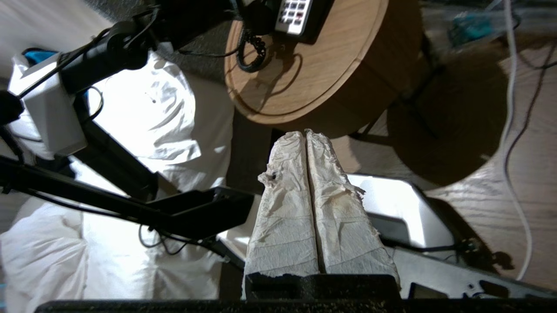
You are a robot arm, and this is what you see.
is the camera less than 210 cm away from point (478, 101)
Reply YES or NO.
YES
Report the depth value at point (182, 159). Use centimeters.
Maybe 86.9 cm.
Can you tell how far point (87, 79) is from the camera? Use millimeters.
Point (87, 79) sits about 434 mm away.
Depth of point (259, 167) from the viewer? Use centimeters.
It's about 115.3 cm away.
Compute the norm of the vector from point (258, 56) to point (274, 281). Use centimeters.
Just about 54.8 cm.
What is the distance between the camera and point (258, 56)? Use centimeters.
It's 56.0 cm away.
